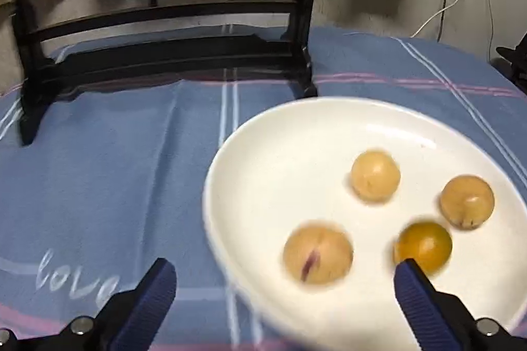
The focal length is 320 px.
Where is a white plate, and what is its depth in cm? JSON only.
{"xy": [279, 174], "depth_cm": 25.7}
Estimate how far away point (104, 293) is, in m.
0.170
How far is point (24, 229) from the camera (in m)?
0.192
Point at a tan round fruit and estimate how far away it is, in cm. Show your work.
Position in the image: (316, 252)
Edge pixels: (284, 247), (351, 261)
Span in pixels = √((351 - 284)² + (261 - 247)²) = 68 px
Actual span ≈ 4.0 cm
Depth = focal length × actual span / span in pixels = 320 × 4.0 / 68 = 18.8 cm
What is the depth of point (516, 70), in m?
0.967
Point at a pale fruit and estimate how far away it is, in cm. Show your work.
Position in the image: (374, 174)
Edge pixels: (375, 150), (375, 202)
Span in pixels = 202 - 150 = 52 px
Actual span ≈ 4.0 cm
Depth = focal length × actual span / span in pixels = 320 × 4.0 / 52 = 24.6 cm
